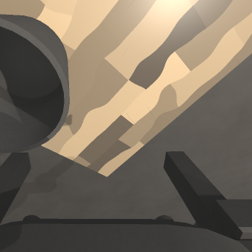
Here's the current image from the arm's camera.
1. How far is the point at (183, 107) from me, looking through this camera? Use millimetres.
221
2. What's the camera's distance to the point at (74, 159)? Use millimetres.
214
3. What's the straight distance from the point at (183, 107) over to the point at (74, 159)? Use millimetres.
156
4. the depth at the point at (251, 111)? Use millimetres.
265
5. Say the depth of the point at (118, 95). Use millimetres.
182
